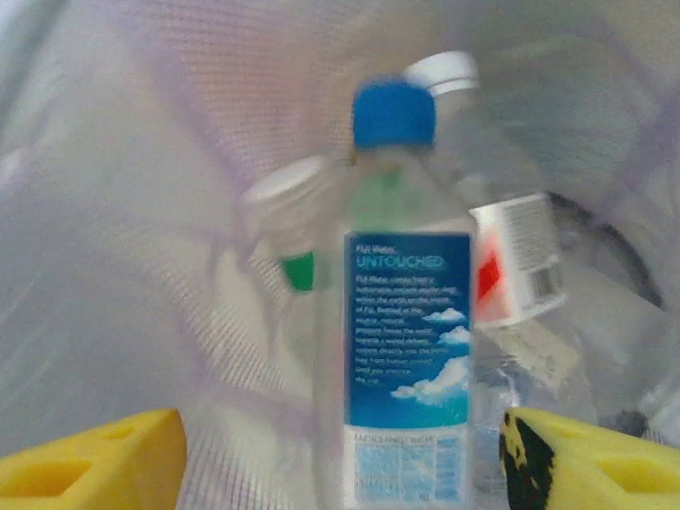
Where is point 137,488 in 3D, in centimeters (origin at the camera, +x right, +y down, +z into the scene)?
(-3.4, 3.9, 7.2)

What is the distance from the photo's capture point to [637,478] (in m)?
0.070

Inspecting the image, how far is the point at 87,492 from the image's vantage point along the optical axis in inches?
2.36

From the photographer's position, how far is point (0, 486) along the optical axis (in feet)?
0.204

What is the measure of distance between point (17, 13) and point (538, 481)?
337 millimetres

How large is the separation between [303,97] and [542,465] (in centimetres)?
23.8

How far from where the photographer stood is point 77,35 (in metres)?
0.269

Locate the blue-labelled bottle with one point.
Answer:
[406, 365]

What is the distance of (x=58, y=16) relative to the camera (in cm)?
25.7

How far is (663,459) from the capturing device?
0.068 metres

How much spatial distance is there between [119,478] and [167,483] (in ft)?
0.065

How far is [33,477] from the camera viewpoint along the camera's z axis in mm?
68

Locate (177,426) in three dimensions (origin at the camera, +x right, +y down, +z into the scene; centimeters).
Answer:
(-3.3, 3.5, 9.0)

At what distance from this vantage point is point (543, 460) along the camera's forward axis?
0.074 metres
